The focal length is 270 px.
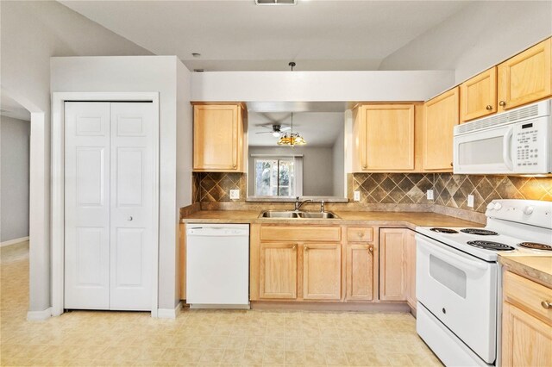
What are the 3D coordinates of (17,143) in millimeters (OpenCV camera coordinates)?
(-4795, -744, 5039)

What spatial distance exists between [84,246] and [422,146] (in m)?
3.39

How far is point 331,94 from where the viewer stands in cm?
281

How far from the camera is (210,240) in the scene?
8.30 ft

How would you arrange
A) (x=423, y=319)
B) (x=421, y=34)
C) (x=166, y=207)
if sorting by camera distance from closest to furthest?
1. (x=423, y=319)
2. (x=166, y=207)
3. (x=421, y=34)

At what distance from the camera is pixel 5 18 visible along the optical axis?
2.07 meters

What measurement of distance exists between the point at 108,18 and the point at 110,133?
127 centimetres

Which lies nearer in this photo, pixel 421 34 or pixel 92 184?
pixel 92 184

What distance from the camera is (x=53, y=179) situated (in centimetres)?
243

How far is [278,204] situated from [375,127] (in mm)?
1359

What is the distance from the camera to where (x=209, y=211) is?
3076mm

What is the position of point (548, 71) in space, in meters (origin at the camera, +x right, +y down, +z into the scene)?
(1.47, -0.61, 1.47)

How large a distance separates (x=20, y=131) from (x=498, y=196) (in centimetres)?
725

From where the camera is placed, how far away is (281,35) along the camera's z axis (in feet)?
9.89

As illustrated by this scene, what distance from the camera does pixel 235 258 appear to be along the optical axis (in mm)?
2537

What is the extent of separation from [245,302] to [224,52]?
2.91m

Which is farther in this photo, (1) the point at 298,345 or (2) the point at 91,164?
(2) the point at 91,164

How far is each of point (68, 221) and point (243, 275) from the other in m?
1.67

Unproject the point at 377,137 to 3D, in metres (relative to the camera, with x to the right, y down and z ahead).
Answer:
(1.05, -0.48, 2.82)

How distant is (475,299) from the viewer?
5.02ft

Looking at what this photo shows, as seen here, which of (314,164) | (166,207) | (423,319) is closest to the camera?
(423,319)

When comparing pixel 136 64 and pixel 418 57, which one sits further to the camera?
pixel 418 57

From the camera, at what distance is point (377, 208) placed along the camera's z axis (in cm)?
313
